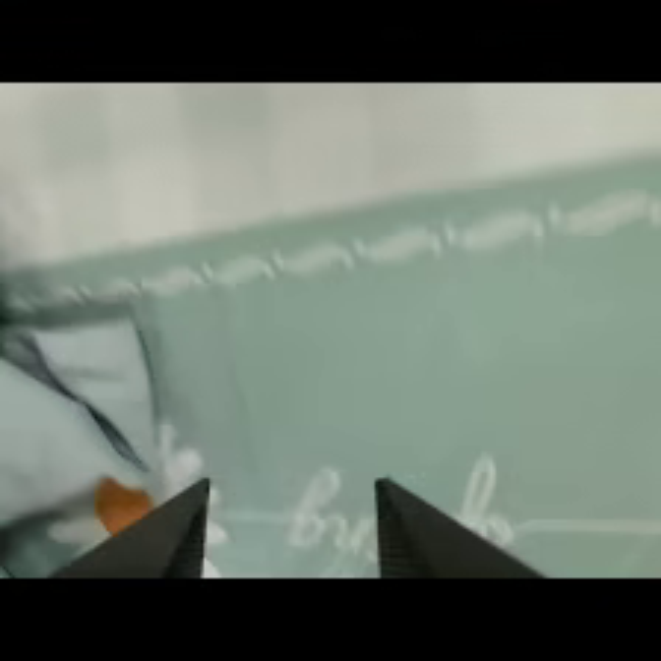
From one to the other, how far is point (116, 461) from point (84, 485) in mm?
28

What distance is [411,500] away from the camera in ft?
0.58

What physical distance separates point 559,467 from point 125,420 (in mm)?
208

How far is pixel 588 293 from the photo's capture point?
0.822 feet

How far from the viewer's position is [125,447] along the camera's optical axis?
0.35m

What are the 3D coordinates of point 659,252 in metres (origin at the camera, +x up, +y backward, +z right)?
(0.040, -0.238, 0.130)

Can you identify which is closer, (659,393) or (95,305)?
(659,393)

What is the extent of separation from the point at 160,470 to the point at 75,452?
48 mm

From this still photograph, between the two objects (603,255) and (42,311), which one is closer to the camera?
(603,255)

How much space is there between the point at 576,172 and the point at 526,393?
0.277 feet

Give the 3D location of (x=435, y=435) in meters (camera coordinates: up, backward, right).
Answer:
(-0.029, -0.289, 0.063)

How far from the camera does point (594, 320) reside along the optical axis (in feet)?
0.82

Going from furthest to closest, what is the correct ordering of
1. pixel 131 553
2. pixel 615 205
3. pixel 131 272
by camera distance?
pixel 131 272 → pixel 615 205 → pixel 131 553

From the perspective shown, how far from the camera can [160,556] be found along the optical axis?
0.464ft

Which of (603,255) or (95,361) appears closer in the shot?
(603,255)

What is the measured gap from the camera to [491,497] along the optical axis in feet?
0.94

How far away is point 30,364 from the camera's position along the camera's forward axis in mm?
361

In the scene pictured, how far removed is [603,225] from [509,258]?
3.4cm

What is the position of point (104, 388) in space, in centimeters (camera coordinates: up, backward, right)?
(-1.1, -34.6, -9.3)

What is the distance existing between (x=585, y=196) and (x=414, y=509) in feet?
0.47

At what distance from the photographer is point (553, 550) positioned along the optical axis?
0.28m

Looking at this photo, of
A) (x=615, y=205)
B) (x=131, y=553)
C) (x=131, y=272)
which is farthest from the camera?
(x=131, y=272)

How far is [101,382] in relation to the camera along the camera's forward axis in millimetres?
346
